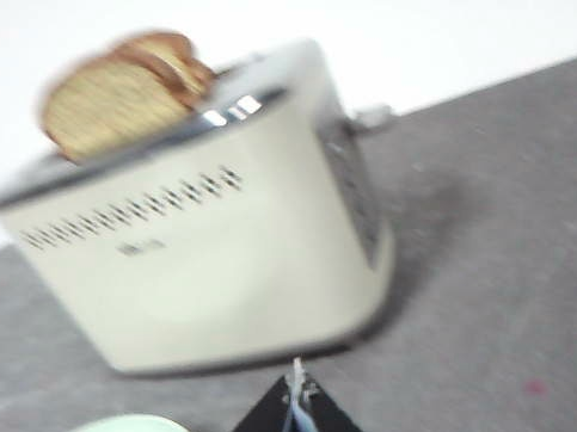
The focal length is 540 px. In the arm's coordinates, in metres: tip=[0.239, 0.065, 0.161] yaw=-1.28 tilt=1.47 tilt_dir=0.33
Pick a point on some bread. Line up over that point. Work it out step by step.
Bread: pixel (128, 94)
Where the gripper would land: below the picture
Gap right in the picture ≈ -0.080 m
Gap up in the picture ≈ 0.229 m
Picture right, in the arm's axes = (cos(yaw), sin(yaw)) = (cos(-1.28), sin(-1.28)) = (0.287, -0.958)
Picture up, in the arm's axes = (-sin(yaw), cos(yaw)) = (0.958, 0.287)
Move = gap right × picture right + gap up × picture up = -0.080 × (0.287, -0.958) + 0.229 × (0.958, 0.287) = (0.196, 0.142) m
New position = tip + move = (0.239, 0.065) + (0.196, 0.142) = (0.435, 0.207) m
Length of the move = √(0.196² + 0.142²) = 0.242 m
Lined up before the move (within 0.02 m)? 0.242 ≥ 0.02, so no
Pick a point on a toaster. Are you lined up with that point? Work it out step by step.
Toaster: pixel (227, 239)
Where the gripper would land: below the picture
Gap right in the picture ≈ -0.054 m
Gap up in the picture ≈ 0.201 m
Picture right, in the arm's axes = (cos(yaw), sin(yaw)) = (cos(-1.28), sin(-1.28)) = (0.287, -0.958)
Picture up, in the arm's axes = (-sin(yaw), cos(yaw)) = (0.958, 0.287)
Move = gap right × picture right + gap up × picture up = -0.054 × (0.287, -0.958) + 0.201 × (0.958, 0.287) = (0.177, 0.109) m
New position = tip + move = (0.239, 0.065) + (0.177, 0.109) = (0.416, 0.174) m
Length of the move = √(0.177² + 0.109²) = 0.208 m
Lined up (within 0.02 m)? 0.208 ≥ 0.02, so no
